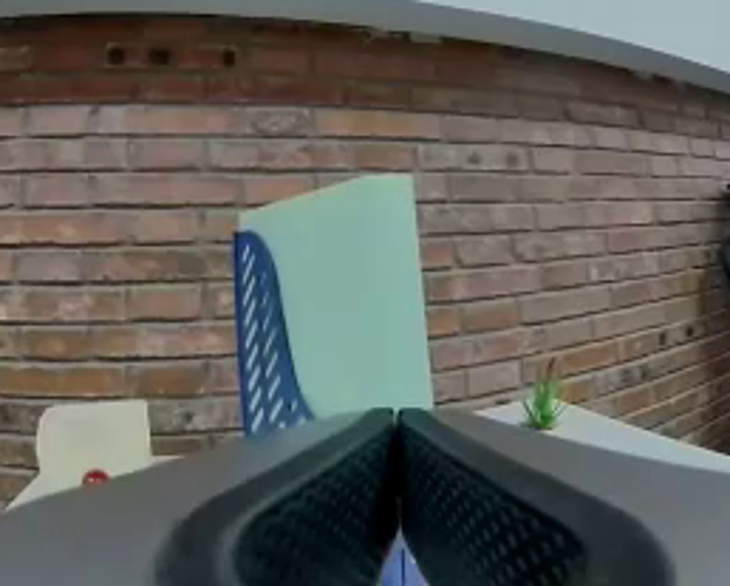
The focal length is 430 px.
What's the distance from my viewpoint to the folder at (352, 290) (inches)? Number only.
13.2
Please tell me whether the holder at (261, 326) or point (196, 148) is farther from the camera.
point (196, 148)
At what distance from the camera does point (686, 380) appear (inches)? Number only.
36.4
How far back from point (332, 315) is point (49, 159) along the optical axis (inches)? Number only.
8.8
